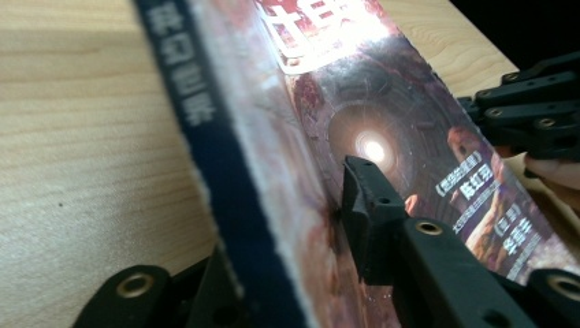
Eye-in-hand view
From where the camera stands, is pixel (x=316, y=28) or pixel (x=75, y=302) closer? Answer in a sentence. Of pixel (x=316, y=28) and pixel (x=75, y=302), the camera is closer to pixel (x=75, y=302).
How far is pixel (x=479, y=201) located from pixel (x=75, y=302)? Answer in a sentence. The distance from pixel (x=479, y=201) to pixel (x=75, y=302) is 163 mm.
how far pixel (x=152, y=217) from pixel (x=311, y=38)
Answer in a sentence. Going straight from pixel (x=152, y=217) to pixel (x=311, y=38) covers 103 mm.
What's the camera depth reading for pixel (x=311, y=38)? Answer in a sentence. The image puts pixel (x=311, y=38) at a depth of 138 mm.
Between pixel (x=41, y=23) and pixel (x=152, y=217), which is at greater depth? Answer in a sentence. Between pixel (x=152, y=217) and pixel (x=41, y=23), the one that lies farther from the camera is pixel (x=41, y=23).
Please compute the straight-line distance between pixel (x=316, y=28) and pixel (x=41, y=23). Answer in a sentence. The distance from pixel (x=316, y=28) to pixel (x=41, y=23) is 123 mm.
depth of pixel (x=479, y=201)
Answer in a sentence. Measured from the camera, pixel (x=479, y=201) is 140 mm away.
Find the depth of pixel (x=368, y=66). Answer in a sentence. Looking through the camera, pixel (x=368, y=66) is about 147 mm away.
